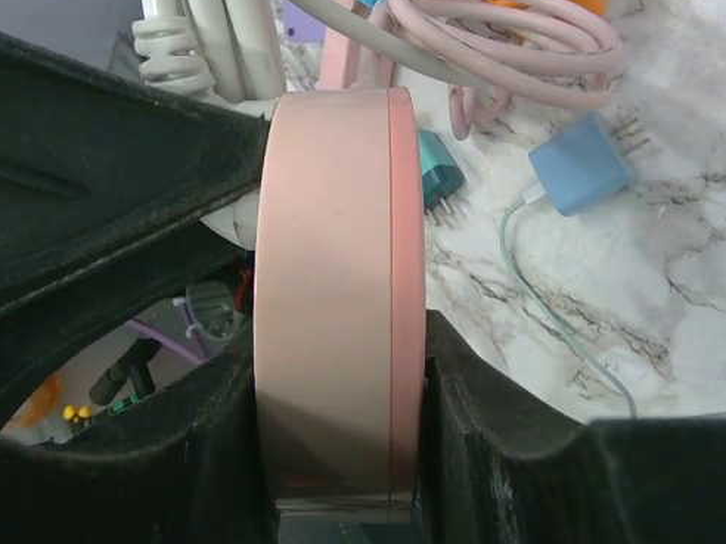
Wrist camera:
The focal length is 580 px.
**Question:** Camera distance of point column 524, row 373? Answer in cm. Number only.
**Answer:** 36.7

**Question:** What's the camera's distance to point column 77, row 18? Answer in cm. Number only.
**Answer:** 58.8

**Question:** How far does point column 403, row 391 lie from the point of view of this shot? Answer in cm. Number only.
**Answer:** 9.7

**Question:** Am I right that point column 611, row 158 is closer to the camera than point column 588, row 463, or not?
**Answer:** No.

**Question:** Judge whether point column 611, row 336 lies more than 50 cm away from the camera.
**Answer:** No.

**Question:** Depth estimate for point column 77, row 84, please. Answer in cm. Number only.
**Answer:** 10.6

**Question:** Say how far point column 77, row 84 is from point column 77, row 18. Answer in cm. Number only.
**Answer:** 58.6

